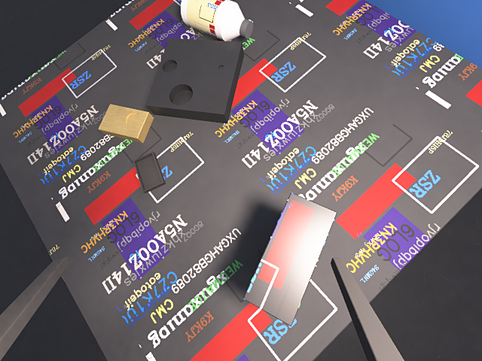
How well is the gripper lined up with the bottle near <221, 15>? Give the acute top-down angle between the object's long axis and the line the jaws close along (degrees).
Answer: 33
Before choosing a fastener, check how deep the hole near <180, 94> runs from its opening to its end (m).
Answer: 0.018
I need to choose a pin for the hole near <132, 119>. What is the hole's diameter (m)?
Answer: 0.029
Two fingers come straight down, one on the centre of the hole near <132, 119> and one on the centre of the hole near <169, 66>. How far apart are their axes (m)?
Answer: 0.127
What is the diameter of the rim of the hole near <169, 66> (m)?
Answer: 0.030
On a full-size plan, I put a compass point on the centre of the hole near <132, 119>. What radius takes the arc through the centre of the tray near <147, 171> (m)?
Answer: 0.111
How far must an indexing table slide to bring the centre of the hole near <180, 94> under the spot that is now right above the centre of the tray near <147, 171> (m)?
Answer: 0.155
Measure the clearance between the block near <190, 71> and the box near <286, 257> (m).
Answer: 0.198
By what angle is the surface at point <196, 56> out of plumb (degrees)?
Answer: 90
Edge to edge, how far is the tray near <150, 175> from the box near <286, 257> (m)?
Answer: 0.214
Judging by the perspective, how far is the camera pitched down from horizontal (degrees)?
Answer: 73
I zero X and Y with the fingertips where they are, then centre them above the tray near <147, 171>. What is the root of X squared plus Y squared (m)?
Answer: 0.238
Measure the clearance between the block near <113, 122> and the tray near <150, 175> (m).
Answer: 0.032
